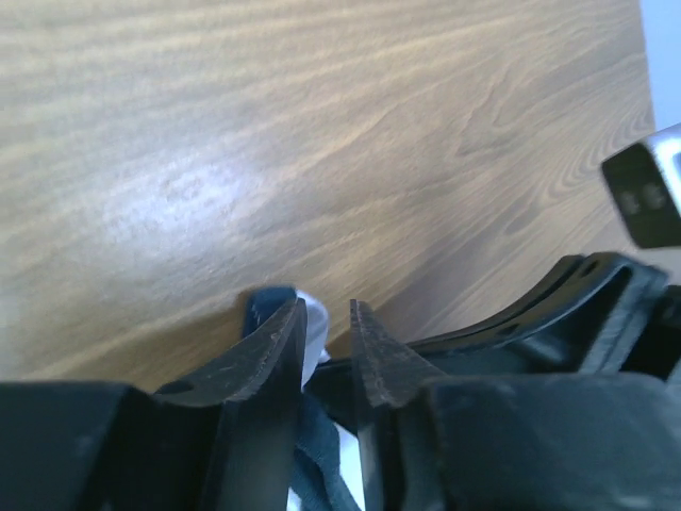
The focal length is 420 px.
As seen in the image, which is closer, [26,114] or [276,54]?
[26,114]

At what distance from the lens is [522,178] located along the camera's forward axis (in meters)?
0.27

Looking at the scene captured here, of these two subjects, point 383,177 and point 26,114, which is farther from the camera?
point 383,177

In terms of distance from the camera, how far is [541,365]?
134 mm

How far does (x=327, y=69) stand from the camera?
17.4cm

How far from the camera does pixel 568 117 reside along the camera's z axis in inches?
11.85

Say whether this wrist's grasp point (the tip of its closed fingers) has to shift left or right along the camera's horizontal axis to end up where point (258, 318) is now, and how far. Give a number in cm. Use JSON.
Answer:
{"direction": "left", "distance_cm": 1.9}

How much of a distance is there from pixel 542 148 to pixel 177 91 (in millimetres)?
238

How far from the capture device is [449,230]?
224 mm

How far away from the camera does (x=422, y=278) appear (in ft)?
0.70

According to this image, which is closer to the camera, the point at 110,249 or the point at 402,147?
the point at 110,249

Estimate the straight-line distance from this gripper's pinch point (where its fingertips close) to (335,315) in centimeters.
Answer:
3.2

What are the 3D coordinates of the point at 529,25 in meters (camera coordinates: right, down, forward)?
(0.120, -0.153, 0.266)

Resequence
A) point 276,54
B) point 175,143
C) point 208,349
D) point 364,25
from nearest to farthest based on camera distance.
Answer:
point 208,349 < point 175,143 < point 276,54 < point 364,25

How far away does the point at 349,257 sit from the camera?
7.24 inches

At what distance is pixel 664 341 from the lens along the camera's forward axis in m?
0.12

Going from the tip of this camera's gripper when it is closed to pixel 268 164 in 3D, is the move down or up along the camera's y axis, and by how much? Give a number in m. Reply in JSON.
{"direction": "up", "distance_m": 0.053}

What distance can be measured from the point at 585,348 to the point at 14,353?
0.17 m

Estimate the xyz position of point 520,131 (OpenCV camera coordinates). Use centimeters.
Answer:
(11.3, -8.3, 26.4)

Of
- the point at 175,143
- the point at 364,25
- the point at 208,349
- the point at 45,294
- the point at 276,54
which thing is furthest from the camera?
the point at 364,25

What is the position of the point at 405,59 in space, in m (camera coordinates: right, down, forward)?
(0.030, -0.098, 0.201)

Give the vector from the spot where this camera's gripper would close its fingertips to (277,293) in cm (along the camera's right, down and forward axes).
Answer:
(-1.9, -0.4, 0.8)

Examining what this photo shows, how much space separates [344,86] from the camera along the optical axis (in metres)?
0.18

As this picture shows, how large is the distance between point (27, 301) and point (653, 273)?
18.3 centimetres

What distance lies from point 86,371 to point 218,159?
0.08m

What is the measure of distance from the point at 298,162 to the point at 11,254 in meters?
0.10
